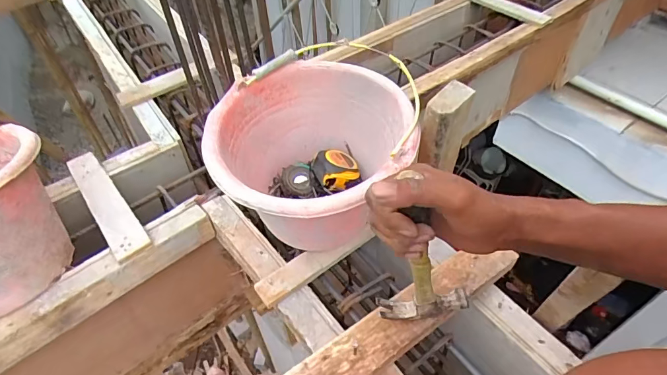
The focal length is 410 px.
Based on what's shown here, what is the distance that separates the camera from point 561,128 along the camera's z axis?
161.0cm

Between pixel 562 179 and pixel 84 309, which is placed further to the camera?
pixel 562 179

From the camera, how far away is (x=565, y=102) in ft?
5.22

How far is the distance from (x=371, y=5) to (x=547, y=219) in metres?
2.10

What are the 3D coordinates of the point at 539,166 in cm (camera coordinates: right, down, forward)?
(101.9, -10.3, 201.1)

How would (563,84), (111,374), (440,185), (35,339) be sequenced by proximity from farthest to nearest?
(563,84)
(111,374)
(35,339)
(440,185)

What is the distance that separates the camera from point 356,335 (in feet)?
1.71

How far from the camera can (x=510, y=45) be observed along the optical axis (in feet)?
3.43

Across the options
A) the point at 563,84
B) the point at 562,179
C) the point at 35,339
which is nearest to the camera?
the point at 35,339

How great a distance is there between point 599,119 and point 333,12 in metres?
1.50

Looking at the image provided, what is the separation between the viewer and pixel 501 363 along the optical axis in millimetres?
617

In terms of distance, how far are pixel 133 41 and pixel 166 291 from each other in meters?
0.77

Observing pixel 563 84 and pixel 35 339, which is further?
pixel 563 84

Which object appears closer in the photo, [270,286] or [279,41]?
[270,286]

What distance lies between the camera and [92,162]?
30.26 inches

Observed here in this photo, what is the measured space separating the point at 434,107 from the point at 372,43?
2.056 ft

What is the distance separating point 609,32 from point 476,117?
0.97m

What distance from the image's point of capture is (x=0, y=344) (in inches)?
22.07

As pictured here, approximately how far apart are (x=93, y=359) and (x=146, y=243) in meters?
0.31

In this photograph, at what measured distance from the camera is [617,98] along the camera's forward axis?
1602mm

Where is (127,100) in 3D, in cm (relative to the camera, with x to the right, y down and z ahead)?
(-46.1, -19.4, 91.2)

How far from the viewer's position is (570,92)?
1.60 meters

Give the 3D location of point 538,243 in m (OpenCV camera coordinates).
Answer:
(0.170, 0.047, 0.338)
